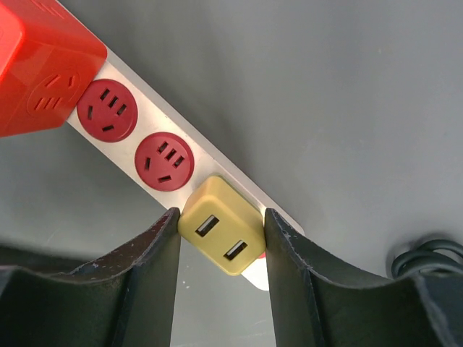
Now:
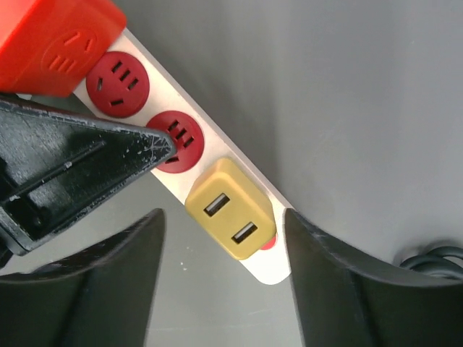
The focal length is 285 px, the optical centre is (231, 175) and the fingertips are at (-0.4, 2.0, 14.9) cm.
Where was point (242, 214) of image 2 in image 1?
[231, 233]
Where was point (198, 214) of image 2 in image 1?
[190, 235]
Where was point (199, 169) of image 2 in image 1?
[191, 186]
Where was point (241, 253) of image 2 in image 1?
[234, 269]
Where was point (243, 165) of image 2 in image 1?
[233, 179]
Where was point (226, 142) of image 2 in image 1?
[215, 158]
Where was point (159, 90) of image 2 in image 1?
[146, 114]
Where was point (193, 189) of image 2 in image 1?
[186, 208]
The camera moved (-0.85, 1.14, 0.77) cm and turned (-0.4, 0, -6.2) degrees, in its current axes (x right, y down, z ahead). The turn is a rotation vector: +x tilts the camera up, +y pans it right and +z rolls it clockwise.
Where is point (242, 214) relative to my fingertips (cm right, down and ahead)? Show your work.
Match in image 1: (231, 233)
Lens distortion: small
With the camera's turn undone = (231, 233) rotated by (0.4, 0, 6.2) degrees = (225, 231)
Disparity in x = 225 − 242 = -17 px
Pixels from centre = 225 − 231 = -6 px
Depth = (focal length × move right − pixels from centre × move ahead) / disparity = (285 × (-0.85) − (-6) × 0.77) / (-17) = (-242.25 − (-4.62)) / (-17) = -237.63 / (-17) = 14.0 cm
Right of the camera = (x − centre x) × depth / focal length = (242 − 231) × 14.0 / 285 = 0.5 cm
Down from the camera = (y − centre y) × depth / focal length = (214 − 175) × 14.0 / 285 = 1.9 cm
Offset = (right, down, depth) − fingertips = (0.5, 1.9, 14.0) − (-0.4, 2.0, 14.9) = (0.9, -0.1, -0.9) cm
If I closed now, would that point be between the fingertips? yes
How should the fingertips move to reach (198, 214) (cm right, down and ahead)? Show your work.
Match in image 1: (190, 235)
Lens distortion: small
With the camera's turn undone = (190, 235) rotated by (0.4, 0, 6.2) degrees = (184, 228)
Disparity in x = 184 − 198 = -14 px
Pixels from centre = 184 − 231 = -47 px
Depth = (focal length × move right − pixels from centre × move ahead) / disparity = (285 × (-0.85) − (-47) × 0.77) / (-14) = (-242.25 − (-36.19)) / (-14) = -206.06 / (-14) = 14.7 cm
Right of the camera = (x − centre x) × depth / focal length = (198 − 231) × 14.7 / 285 = -1.7 cm
Down from the camera = (y − centre y) × depth / focal length = (214 − 175) × 14.7 / 285 = 2.0 cm
Offset = (right, down, depth) − fingertips = (-1.7, 2.0, 14.7) − (-0.4, 2.0, 14.9) = (-1.3, 0.0, -0.2) cm
If I closed now, would that point be between the fingertips? yes
